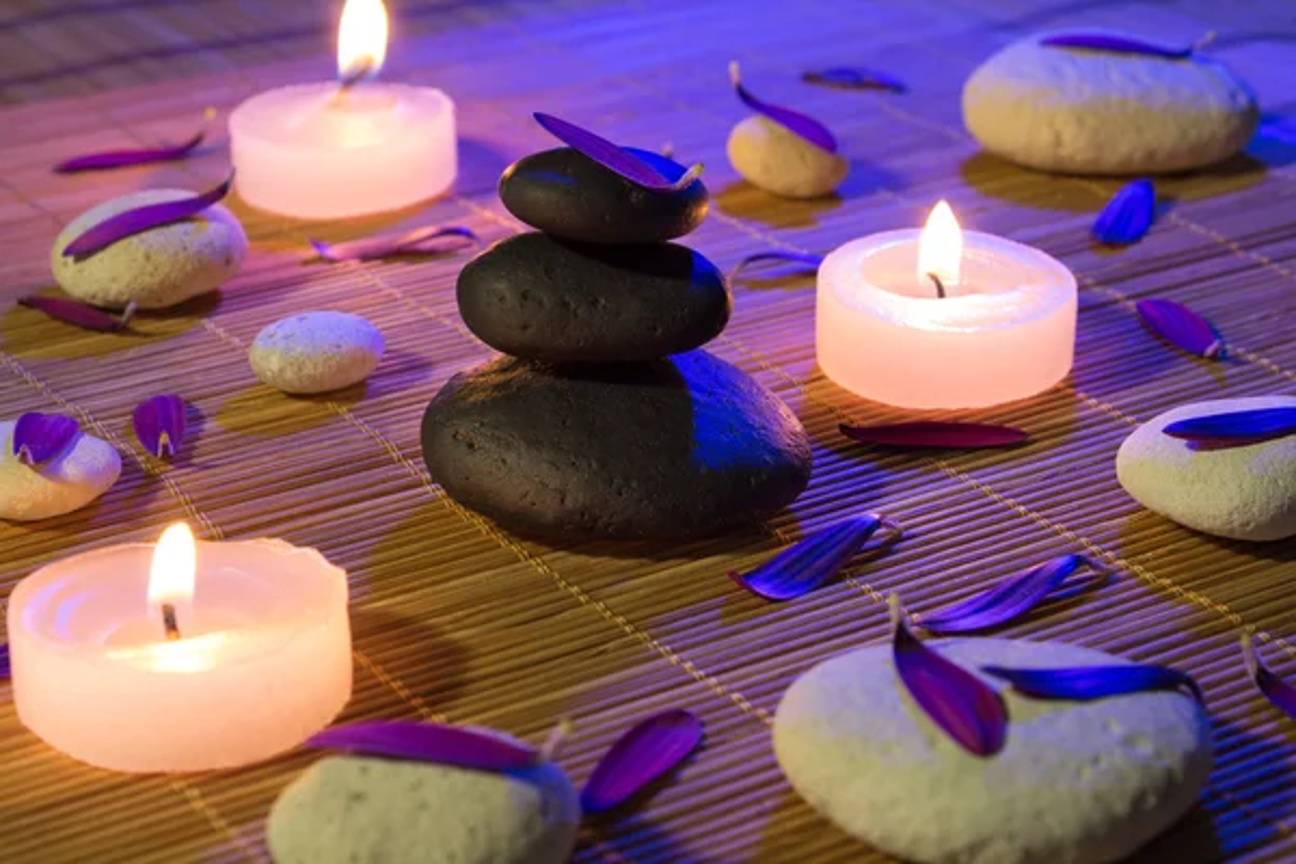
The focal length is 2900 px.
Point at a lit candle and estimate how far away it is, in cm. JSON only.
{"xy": [945, 318], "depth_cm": 45.3}
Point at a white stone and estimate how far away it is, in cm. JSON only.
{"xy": [1107, 111], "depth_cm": 54.0}
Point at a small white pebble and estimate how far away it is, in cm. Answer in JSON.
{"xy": [316, 353], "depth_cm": 45.6}
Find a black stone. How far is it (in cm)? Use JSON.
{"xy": [614, 446], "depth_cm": 41.2}
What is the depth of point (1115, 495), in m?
0.43
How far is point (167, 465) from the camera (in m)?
0.44
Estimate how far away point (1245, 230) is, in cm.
52.0
